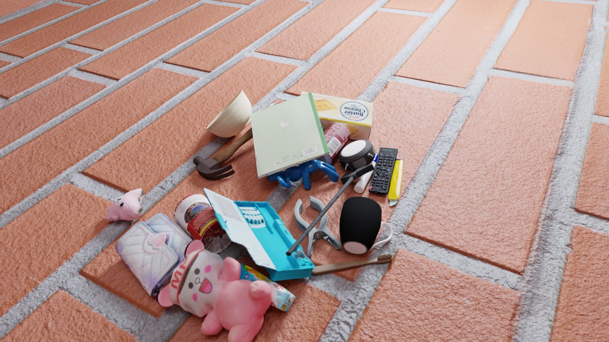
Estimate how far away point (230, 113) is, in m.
1.204
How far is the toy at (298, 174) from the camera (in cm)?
106.3
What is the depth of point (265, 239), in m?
0.853
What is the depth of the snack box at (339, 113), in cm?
120.8
